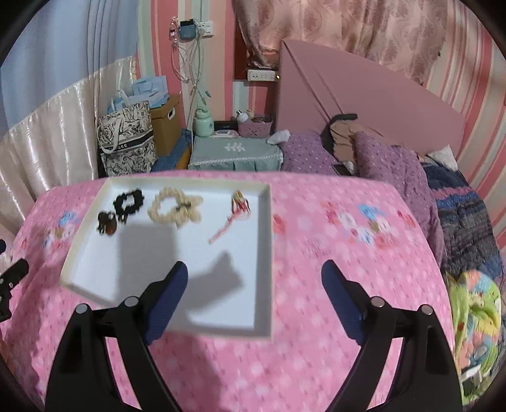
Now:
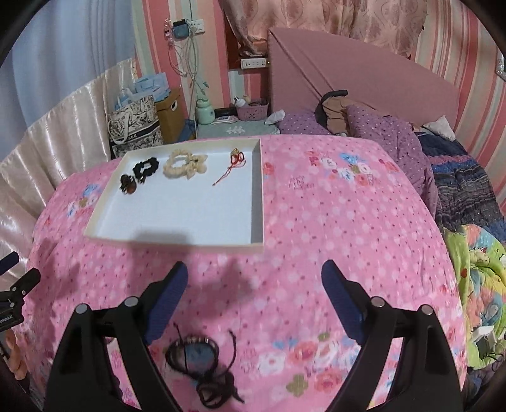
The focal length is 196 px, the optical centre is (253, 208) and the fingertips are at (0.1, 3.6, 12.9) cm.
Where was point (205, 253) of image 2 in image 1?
[199, 333]
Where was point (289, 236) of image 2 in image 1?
[299, 320]
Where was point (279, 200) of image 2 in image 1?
[289, 272]
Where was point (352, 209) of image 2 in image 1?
[369, 283]
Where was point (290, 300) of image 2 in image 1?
[294, 386]
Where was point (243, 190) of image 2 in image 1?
[246, 253]
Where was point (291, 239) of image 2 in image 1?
[300, 323]
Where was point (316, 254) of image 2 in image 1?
[326, 339]
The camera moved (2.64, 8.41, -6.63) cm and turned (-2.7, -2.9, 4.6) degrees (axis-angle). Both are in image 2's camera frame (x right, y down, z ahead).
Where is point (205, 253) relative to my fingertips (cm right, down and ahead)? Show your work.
Match in image 1: (199, 333)
Lens distortion: too large to triangulate
Depth by eye: about 27.2 cm
Right of the camera: about -6.9 cm
Down from the camera: about 6.5 cm
Offset = (right, down, depth) - fingertips = (-6.9, 6.5, 27.2) - (0.1, 3.6, 12.9) = (-7.0, 2.9, 14.3) cm
Between the fingers? no
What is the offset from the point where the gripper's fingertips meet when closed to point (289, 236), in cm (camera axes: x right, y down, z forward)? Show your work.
Match in image 1: (299, 320)
Lens distortion: too large to triangulate
Depth by eye: about 28.4 cm
Right of the camera: about 5.4 cm
Down from the camera: about 4.2 cm
Offset = (right, down, depth) - fingertips = (5.4, 4.2, 28.4) - (0.1, 3.6, 12.9) = (5.3, 0.6, 15.5) cm
Between the fingers? no
